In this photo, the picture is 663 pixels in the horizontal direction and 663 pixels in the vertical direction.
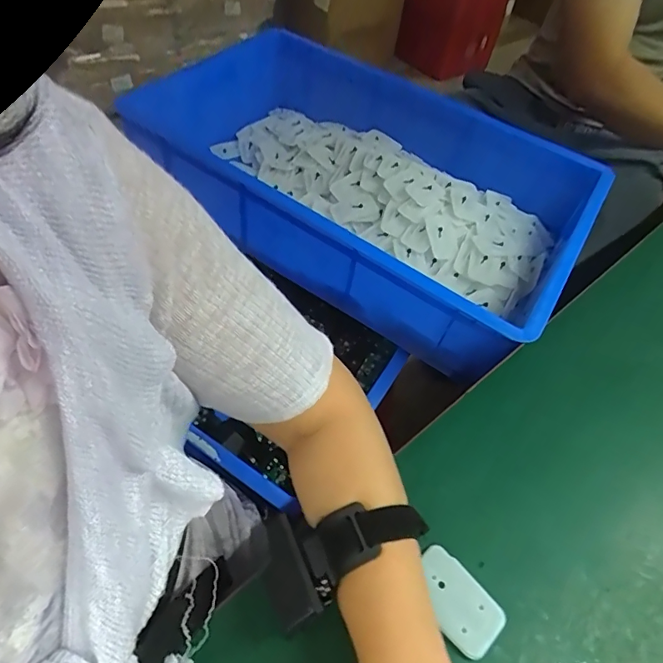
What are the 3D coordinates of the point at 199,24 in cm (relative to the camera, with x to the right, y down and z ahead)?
(-44.4, -103.2, 159.2)

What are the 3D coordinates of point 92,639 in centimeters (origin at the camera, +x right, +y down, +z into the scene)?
(-9.4, 12.0, 18.5)

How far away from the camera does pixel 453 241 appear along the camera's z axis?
0.668 m

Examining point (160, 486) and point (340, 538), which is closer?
point (160, 486)

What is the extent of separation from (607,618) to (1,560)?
38.6cm

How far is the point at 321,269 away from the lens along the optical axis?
0.638 meters

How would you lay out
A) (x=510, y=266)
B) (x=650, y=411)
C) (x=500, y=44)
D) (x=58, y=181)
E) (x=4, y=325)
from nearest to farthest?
(x=4, y=325)
(x=58, y=181)
(x=650, y=411)
(x=510, y=266)
(x=500, y=44)

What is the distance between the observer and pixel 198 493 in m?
0.224

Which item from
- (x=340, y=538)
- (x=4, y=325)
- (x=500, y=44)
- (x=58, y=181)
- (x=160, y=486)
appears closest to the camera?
(x=4, y=325)

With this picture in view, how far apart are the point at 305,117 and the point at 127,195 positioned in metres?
0.702

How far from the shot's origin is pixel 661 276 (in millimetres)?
587

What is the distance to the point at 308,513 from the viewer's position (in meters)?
0.322

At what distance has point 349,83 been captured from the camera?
78.5 cm

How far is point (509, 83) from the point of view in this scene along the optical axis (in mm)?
847

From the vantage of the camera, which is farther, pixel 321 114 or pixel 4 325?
pixel 321 114

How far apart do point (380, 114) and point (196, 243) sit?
652 millimetres

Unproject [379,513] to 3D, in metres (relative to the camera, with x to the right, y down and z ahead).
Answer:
(0.030, 0.114, 0.298)

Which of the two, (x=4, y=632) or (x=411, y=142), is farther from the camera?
(x=411, y=142)

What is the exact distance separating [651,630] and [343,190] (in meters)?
0.608

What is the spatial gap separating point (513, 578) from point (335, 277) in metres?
0.395

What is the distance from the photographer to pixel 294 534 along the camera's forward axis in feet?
1.042

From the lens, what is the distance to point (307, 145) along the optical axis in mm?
797

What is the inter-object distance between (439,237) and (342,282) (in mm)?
156
